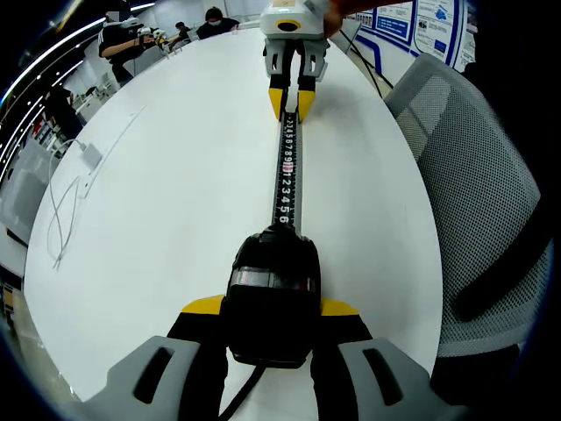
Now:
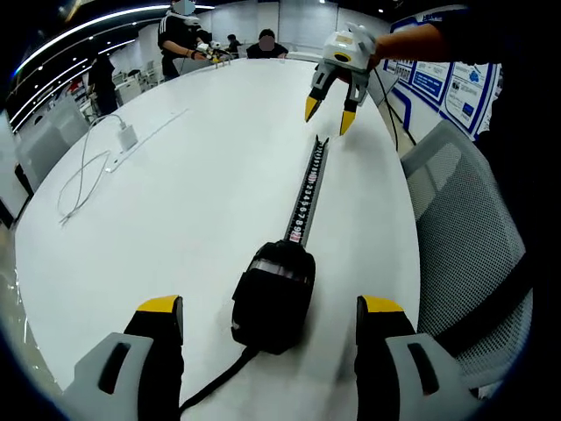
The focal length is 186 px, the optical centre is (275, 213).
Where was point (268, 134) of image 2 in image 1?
[233, 105]
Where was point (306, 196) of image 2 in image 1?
[288, 160]
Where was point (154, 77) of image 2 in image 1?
[113, 87]
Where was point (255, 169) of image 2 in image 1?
[225, 146]
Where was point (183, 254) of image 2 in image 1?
[170, 264]
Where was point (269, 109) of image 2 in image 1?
[229, 79]
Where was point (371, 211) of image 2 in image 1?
[366, 162]
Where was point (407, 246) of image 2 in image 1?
[413, 195]
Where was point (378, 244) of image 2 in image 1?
[382, 198]
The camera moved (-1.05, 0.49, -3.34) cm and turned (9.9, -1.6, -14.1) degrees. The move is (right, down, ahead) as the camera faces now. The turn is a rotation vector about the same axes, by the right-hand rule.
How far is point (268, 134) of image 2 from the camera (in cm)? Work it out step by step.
Match in image 1: (233, 105)
Lens distortion: too large to triangulate
Estimated depth: about 34.6 cm
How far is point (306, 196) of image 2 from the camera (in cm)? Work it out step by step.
Match in image 1: (288, 160)
Lens distortion: small
Without the rotation = (288, 160) rotated by (-9.9, 1.6, 14.1) degrees = (301, 198)
Parallax in x = 301 - 306 = -5 px, too small to triangulate
Estimated depth: about 23.7 cm
